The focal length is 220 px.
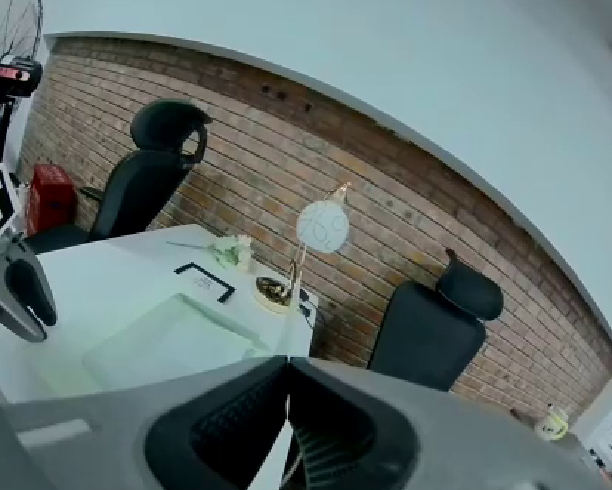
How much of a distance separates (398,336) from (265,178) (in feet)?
2.388

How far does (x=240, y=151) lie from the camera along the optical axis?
0.822 meters

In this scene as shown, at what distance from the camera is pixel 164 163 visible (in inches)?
19.32

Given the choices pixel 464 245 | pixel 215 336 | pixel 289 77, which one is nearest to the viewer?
pixel 215 336

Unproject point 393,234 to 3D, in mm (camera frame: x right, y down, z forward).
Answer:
(330, -39, 810)

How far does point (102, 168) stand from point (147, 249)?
893mm

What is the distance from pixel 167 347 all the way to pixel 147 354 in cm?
4.2

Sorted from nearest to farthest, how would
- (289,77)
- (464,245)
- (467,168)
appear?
1. (467,168)
2. (289,77)
3. (464,245)

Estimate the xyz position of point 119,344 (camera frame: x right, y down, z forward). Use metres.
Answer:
(-0.297, 0.160, 0.270)

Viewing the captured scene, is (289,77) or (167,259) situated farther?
(289,77)

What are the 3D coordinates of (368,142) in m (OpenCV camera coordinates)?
(0.232, -0.372, 0.762)

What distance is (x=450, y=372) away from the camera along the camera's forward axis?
2.273 ft

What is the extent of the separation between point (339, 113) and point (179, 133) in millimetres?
555

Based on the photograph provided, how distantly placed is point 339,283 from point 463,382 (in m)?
0.832

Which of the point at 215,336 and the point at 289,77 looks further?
the point at 289,77

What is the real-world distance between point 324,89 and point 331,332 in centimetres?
92.5

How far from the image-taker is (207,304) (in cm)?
47.4

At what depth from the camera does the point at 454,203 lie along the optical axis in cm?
75.9

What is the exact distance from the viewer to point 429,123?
23.78 inches

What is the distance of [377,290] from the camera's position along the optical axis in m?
0.855

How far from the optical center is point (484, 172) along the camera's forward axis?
1.990 ft

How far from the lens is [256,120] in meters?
0.792

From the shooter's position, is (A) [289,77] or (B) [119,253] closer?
(B) [119,253]
